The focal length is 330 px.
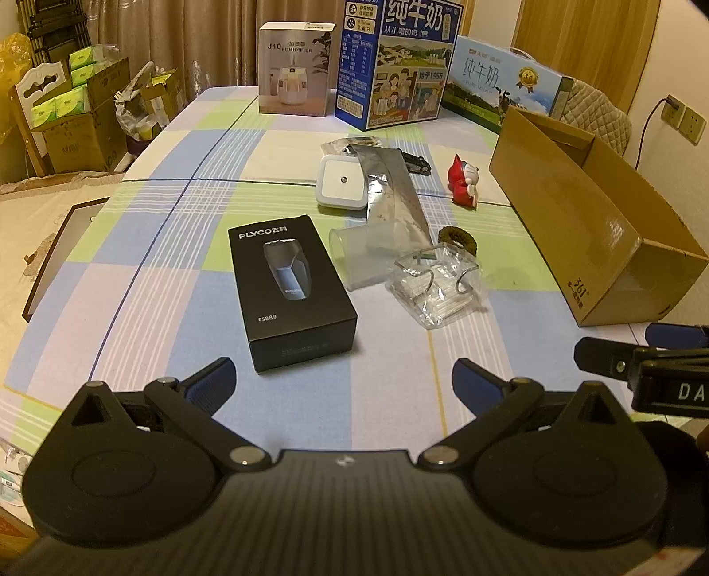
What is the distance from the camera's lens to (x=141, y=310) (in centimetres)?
26.7

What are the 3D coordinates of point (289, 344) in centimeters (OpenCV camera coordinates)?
(-3.9, 4.5, 22.8)

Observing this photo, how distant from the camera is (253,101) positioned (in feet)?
2.074

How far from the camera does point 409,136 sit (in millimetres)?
577

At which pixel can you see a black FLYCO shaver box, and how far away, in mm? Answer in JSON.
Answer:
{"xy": [290, 290], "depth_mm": 245}

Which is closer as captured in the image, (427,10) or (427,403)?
(427,403)

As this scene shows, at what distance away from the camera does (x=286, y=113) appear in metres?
0.587

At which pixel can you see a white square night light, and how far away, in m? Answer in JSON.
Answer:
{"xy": [341, 182], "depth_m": 0.380}

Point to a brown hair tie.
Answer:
(459,239)

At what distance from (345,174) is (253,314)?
0.740 ft

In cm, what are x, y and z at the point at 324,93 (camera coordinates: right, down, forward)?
(-3.9, -35.4, 55.5)

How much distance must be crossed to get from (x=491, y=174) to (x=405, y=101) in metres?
0.219

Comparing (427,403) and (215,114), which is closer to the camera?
(427,403)

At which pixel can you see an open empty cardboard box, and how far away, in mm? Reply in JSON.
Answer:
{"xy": [590, 222], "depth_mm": 284}

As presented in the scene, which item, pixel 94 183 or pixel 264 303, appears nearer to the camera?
pixel 264 303

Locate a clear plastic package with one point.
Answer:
[437, 288]

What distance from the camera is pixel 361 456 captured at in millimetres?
60

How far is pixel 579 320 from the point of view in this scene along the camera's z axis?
11.87 inches

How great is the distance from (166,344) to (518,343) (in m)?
0.321

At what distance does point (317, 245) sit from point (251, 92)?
60.8 cm

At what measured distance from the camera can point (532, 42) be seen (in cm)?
59.2

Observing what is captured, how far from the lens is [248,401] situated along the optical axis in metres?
0.227

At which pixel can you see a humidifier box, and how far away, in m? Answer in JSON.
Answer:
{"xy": [295, 69], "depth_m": 0.517}
